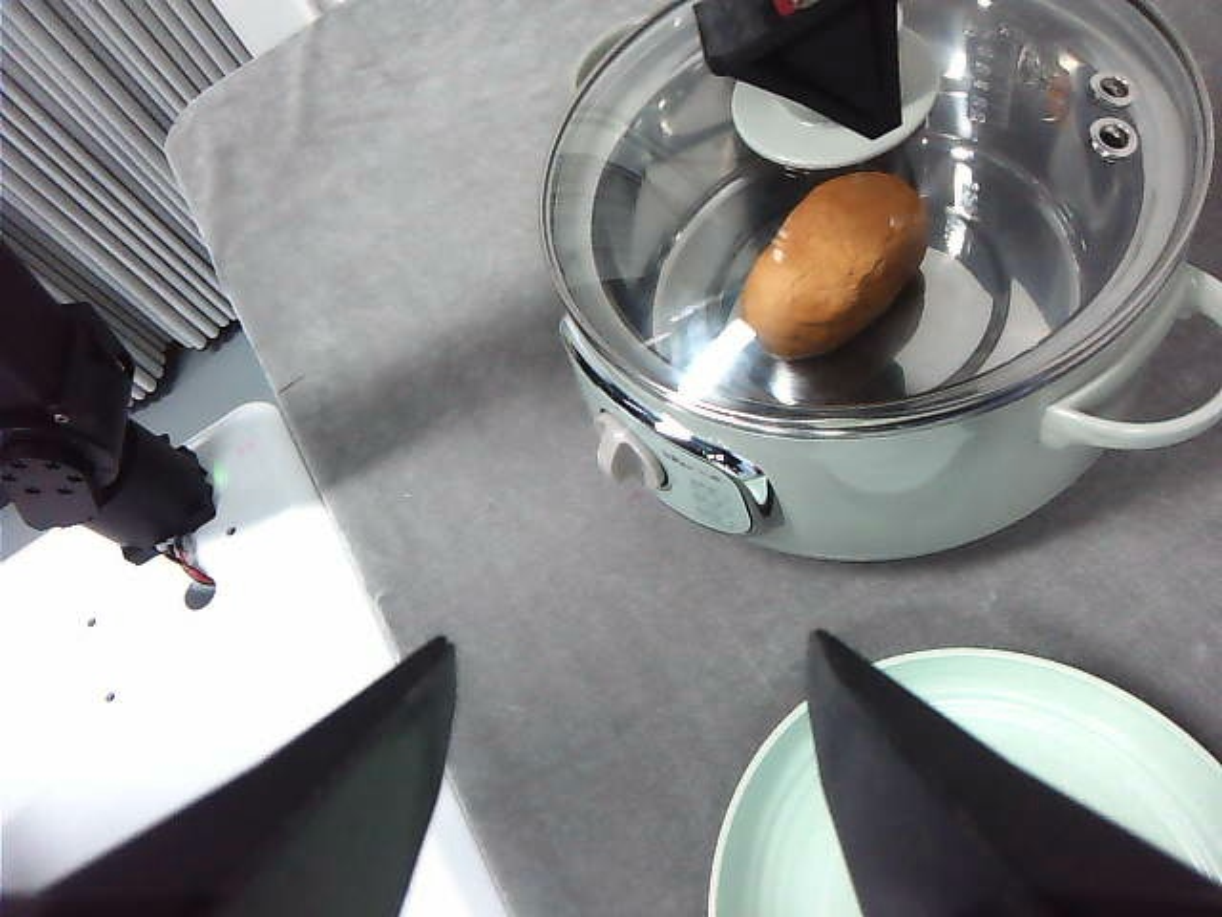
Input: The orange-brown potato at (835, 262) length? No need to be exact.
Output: It's about 0.09 meters long.
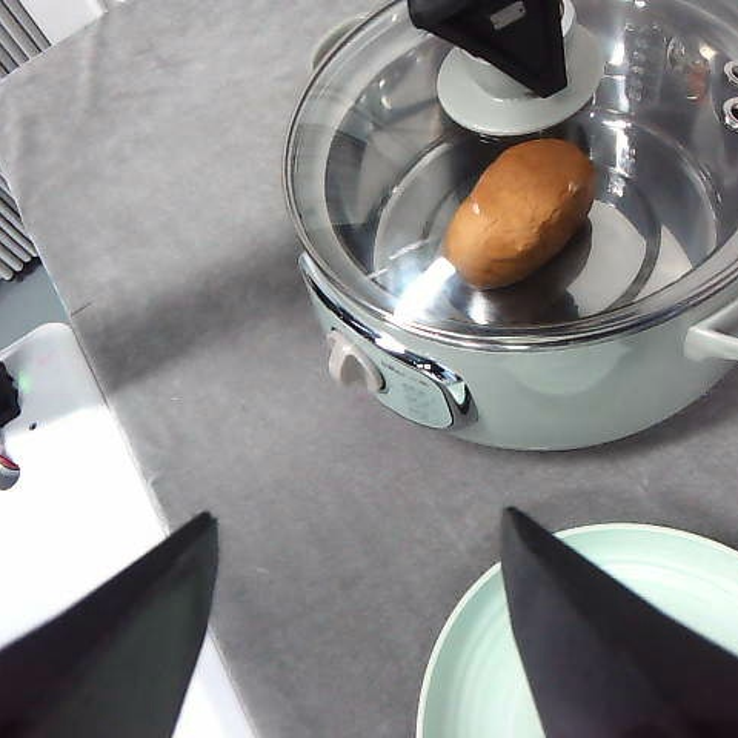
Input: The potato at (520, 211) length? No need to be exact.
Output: It's about 0.09 meters long.
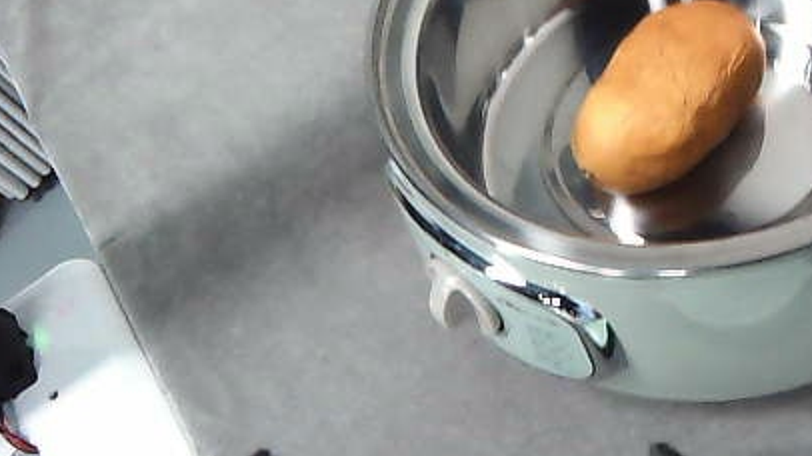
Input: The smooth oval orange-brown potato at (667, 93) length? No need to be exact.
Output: It's about 0.09 meters long.
